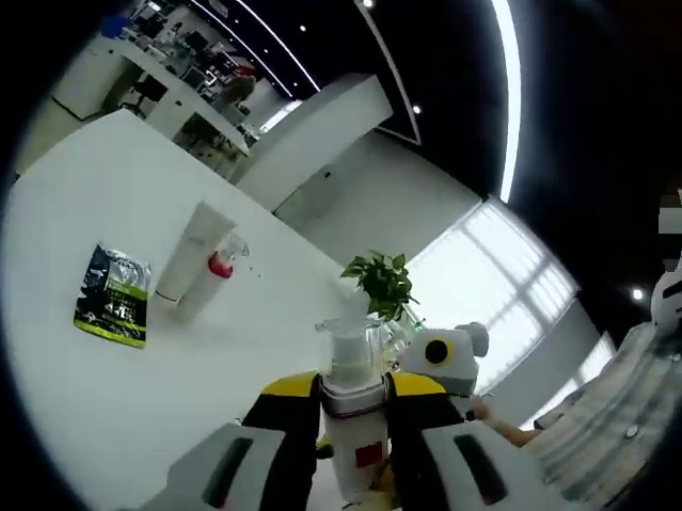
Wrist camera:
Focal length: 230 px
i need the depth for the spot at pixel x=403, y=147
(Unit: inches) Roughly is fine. roughly 127 in
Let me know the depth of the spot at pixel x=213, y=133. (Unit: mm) roughly 2345 mm
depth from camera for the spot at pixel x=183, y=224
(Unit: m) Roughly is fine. roughly 0.44 m
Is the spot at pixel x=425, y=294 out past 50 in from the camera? yes
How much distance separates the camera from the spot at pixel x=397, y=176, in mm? roughly 3072 mm
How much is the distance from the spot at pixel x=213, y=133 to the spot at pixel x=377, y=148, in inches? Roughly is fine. roughly 100 in
